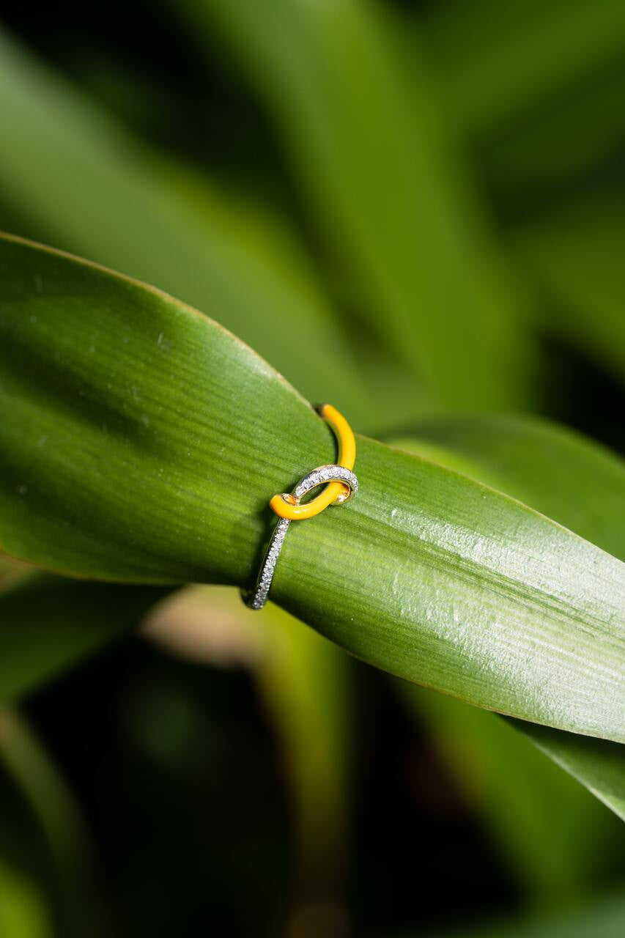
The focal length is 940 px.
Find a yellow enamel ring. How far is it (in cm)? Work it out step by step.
Position in the image: (311, 508)
Edge pixels: (248, 605), (351, 429)
Span in the image = sqrt((351 - 248)**2 + (605 - 429)**2) = 204 px
Real span ~ 1.9 cm
Distance = focal length * real span / span in the image = 940 * 1.9 / 204 = 8.8 cm
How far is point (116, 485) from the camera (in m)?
0.09
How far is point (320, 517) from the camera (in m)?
0.09
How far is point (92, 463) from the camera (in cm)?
9.4
